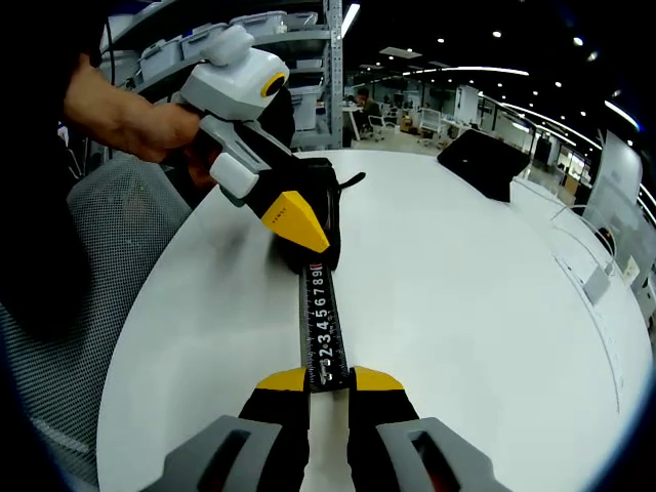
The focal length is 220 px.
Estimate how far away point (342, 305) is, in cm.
16.5
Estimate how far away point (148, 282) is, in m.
0.178
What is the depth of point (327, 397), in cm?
11.2
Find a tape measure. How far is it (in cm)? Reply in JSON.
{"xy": [322, 343], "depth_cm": 12.1}
